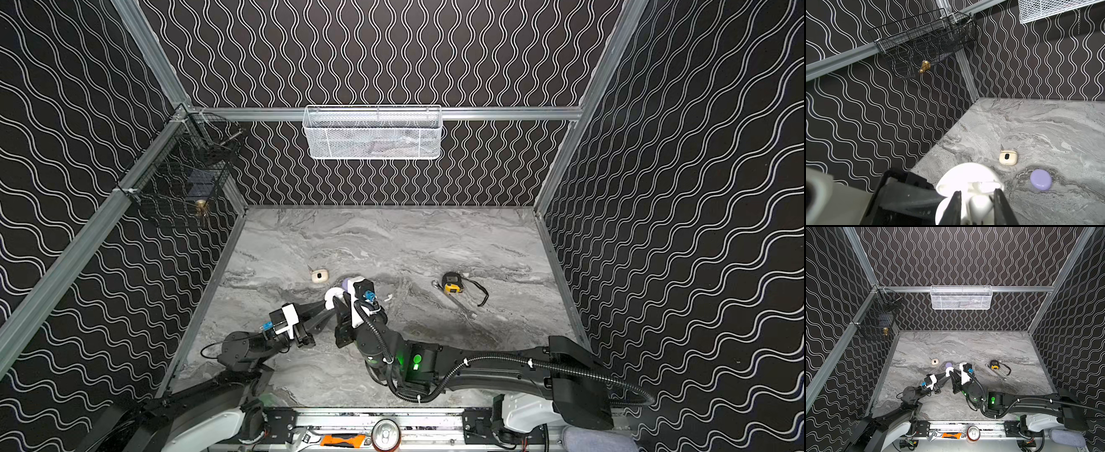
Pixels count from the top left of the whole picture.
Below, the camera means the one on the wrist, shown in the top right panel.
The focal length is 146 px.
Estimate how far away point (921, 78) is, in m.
0.62
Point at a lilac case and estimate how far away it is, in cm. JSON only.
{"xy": [1041, 180], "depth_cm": 35.1}
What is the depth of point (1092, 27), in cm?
45.8
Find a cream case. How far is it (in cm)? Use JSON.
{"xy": [1008, 158], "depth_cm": 42.6}
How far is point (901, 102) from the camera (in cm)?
56.7
